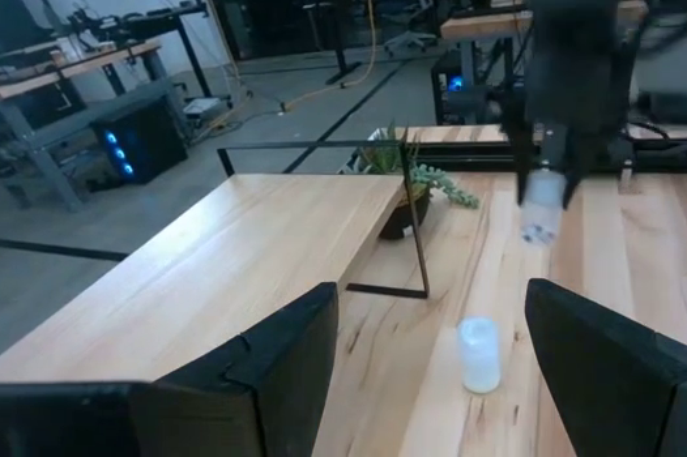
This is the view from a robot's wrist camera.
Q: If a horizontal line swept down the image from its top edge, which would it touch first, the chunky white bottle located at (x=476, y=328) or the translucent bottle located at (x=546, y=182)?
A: the translucent bottle
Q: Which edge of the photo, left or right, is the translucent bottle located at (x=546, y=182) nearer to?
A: right
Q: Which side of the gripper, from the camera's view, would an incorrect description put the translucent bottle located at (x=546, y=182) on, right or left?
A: left
